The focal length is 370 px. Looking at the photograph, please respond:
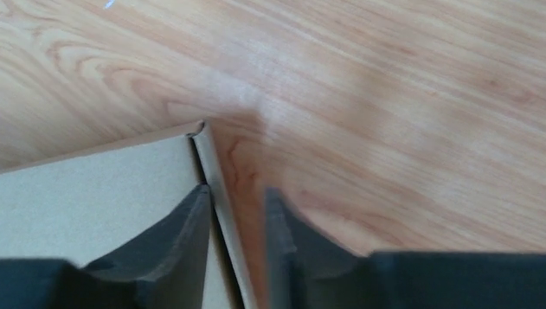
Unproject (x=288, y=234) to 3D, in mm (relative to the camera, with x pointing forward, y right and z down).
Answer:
(94, 4, 20)

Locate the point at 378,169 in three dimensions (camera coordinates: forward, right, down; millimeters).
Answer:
(165, 45, 6)

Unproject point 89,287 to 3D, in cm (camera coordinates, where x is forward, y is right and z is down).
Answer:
(3.9, -2.0, 1.5)

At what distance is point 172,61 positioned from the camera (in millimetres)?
175

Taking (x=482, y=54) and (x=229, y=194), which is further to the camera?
(x=229, y=194)

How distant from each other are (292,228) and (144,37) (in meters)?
0.129

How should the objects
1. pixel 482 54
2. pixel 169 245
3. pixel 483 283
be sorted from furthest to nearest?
pixel 482 54 → pixel 169 245 → pixel 483 283

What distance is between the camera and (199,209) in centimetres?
11.4

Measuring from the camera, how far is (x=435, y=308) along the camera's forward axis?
0.033 metres

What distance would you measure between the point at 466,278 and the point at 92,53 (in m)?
0.198

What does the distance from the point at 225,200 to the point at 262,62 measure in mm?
65

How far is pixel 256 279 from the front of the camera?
0.193m

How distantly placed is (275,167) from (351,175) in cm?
3.5

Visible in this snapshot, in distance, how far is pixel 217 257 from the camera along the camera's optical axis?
16.2 centimetres

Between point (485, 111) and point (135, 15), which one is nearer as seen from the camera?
point (485, 111)

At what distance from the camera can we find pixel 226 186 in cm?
18.6

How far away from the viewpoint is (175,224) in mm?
99

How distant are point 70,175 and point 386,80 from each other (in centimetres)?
14.7

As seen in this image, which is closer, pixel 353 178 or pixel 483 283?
pixel 483 283

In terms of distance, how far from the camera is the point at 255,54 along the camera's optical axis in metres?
0.165

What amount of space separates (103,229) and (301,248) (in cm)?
12.5

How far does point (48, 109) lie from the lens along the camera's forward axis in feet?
0.661

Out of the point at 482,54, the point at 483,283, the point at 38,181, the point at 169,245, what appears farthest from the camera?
the point at 38,181
